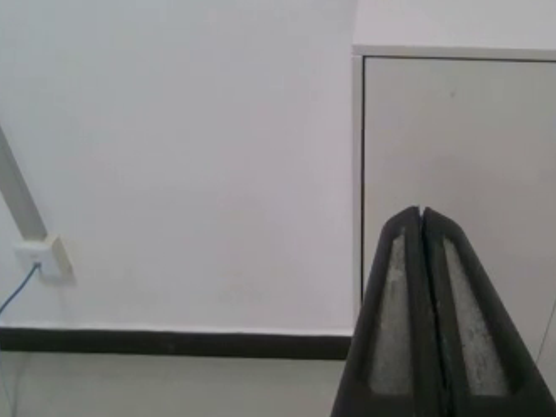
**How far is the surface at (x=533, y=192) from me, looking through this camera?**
Approx. 540 millimeters.

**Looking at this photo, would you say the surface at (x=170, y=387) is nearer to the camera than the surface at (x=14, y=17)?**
No.

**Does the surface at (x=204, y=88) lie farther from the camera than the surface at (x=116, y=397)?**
No.

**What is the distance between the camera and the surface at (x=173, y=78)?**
Approx. 836 millimeters.

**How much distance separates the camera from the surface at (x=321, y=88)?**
Approx. 808 millimeters.

